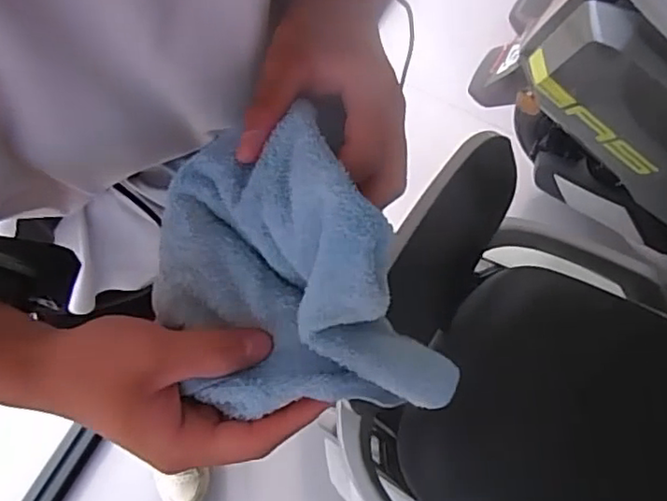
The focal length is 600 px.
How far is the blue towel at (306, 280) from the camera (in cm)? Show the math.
Edges: (294, 103), (438, 409)
Physical size: about 15.1 cm
Size in the image = sqrt((438 - 294)^2 + (409 - 103)^2) = 338 px
Distance = focal length * physical size / size in the image = 600 * 15.1 / 338 = 26.8 cm
